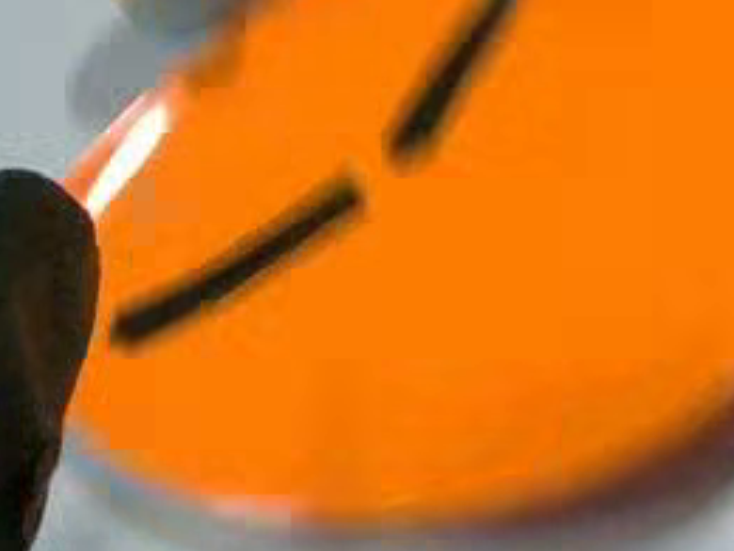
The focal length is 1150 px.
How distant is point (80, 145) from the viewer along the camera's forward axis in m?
0.41

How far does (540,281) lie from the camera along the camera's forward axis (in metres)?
0.28

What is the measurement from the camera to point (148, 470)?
28.7 centimetres

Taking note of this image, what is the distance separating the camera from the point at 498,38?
0.34 metres

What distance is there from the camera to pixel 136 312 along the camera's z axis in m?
0.33

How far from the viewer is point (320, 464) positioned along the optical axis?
0.27 m

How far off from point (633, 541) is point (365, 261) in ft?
0.36

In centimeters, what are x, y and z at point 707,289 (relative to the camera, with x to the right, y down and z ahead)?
(7.3, 0.3, 24.8)

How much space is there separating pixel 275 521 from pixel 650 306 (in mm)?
97

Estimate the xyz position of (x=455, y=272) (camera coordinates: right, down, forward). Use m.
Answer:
(0.022, -0.001, 0.293)

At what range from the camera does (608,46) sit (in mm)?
314

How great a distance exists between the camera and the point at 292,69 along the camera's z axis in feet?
1.22

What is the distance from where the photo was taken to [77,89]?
1.424ft

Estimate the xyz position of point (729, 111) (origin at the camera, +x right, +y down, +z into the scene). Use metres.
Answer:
(0.089, -0.040, 0.279)

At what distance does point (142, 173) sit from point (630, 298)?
17.4cm

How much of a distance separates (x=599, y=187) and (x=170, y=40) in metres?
0.20
